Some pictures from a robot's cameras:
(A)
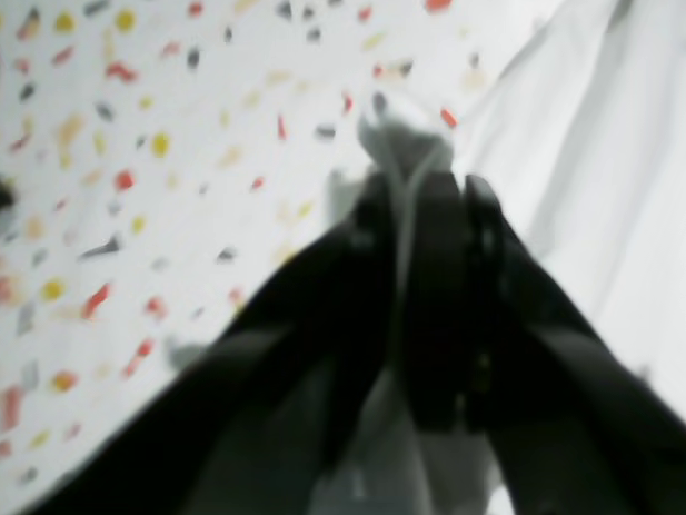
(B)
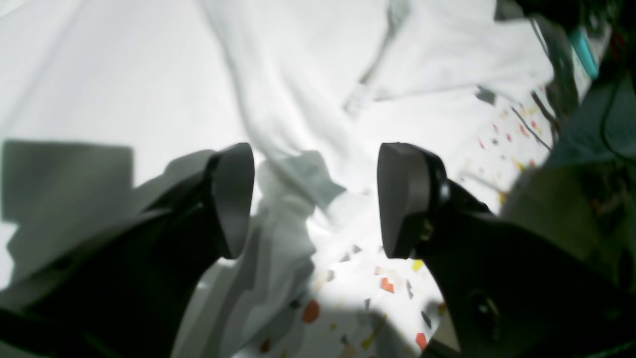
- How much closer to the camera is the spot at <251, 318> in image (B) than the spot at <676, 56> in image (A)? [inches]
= 1.7
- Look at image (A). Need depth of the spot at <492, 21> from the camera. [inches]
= 9.7
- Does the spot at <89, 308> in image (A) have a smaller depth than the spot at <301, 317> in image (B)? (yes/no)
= No
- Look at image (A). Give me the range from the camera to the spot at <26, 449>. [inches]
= 13.0
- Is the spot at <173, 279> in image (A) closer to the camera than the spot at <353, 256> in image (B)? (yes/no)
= No
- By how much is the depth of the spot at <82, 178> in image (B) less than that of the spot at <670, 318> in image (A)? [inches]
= 2.5
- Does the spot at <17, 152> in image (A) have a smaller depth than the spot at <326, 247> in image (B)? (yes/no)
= No
